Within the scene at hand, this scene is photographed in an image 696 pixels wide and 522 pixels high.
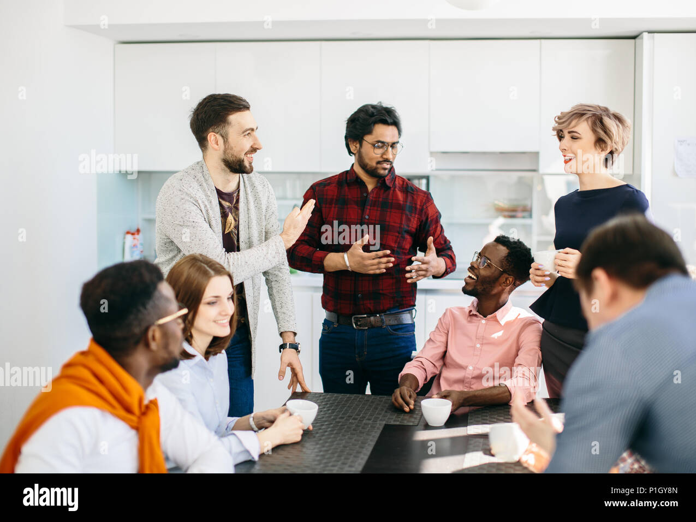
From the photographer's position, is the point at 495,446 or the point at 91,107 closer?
the point at 495,446

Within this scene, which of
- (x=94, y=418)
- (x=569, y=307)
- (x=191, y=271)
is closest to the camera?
(x=94, y=418)

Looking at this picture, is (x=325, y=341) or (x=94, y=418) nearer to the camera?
(x=94, y=418)

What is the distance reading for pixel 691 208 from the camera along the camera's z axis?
3506 mm

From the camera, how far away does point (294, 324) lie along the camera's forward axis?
2.37 meters

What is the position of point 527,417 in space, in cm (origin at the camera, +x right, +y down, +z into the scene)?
(35, 31, 119)

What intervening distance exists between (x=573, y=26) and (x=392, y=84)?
1.10m

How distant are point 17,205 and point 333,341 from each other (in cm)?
194

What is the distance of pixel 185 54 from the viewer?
156 inches

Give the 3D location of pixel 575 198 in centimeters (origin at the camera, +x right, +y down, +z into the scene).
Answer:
(81, -22, 215)

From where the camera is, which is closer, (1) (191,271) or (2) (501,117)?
(1) (191,271)

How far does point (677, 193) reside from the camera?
3.52m

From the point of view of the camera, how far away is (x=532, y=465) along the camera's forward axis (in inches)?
53.3

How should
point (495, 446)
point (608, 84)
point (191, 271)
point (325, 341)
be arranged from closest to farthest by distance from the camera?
point (495, 446)
point (191, 271)
point (325, 341)
point (608, 84)

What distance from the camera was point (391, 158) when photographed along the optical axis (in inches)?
100

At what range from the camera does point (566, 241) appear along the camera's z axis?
2124mm

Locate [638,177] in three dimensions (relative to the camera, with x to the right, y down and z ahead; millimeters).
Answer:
(1747, -503, 3622)

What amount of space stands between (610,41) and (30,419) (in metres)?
3.73

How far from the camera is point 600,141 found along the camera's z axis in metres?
2.08

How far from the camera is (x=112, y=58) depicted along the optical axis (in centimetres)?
400

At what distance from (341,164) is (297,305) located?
959 mm

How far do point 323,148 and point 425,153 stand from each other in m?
0.66

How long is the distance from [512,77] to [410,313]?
6.51ft
